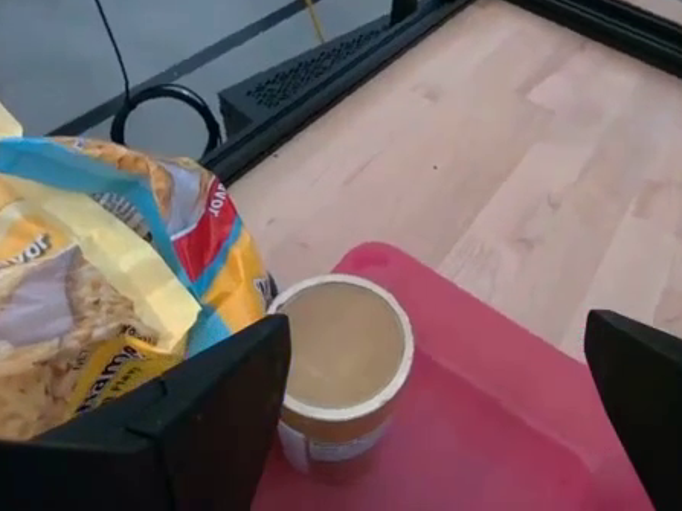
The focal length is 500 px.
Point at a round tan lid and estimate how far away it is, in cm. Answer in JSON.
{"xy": [348, 319], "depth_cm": 18.2}
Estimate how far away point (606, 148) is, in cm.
43.8
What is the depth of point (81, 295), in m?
0.14
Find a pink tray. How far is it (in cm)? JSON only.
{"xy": [501, 443], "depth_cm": 27.3}
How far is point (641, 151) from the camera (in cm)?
44.0
